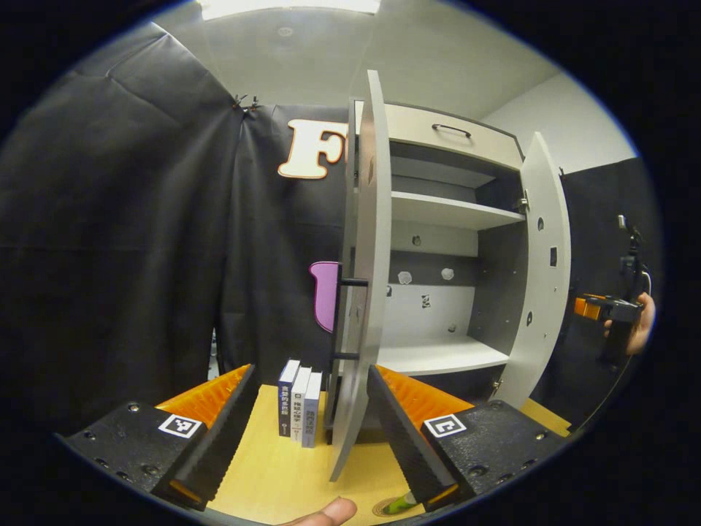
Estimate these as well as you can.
Prompt: What's the camera depth reading for the point at (x=484, y=367)?
Response: 50.0 cm

Prompt: Estimate the camera's range to the point at (x=148, y=123).
Response: 27.8 cm

Prompt: Need depth of the point at (x=419, y=112) from the camera.
Response: 48.0 cm

